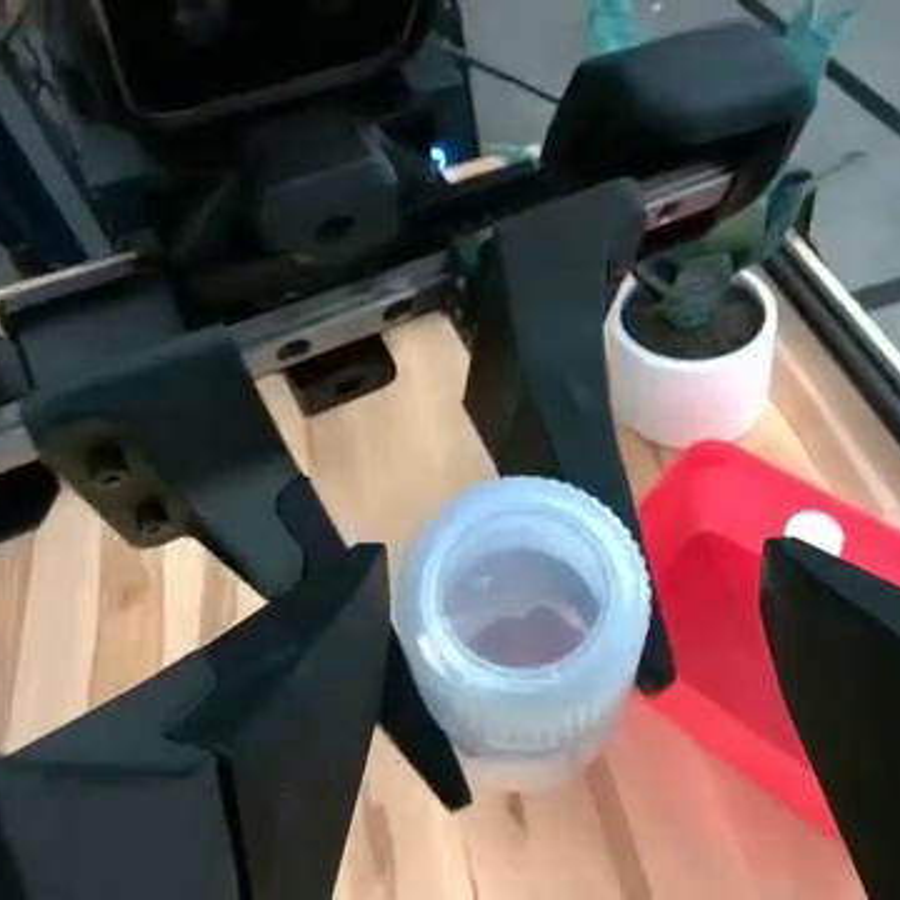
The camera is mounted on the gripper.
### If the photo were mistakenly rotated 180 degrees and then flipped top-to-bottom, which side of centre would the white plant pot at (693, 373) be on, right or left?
Left

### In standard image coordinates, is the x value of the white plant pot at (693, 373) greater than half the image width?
Yes

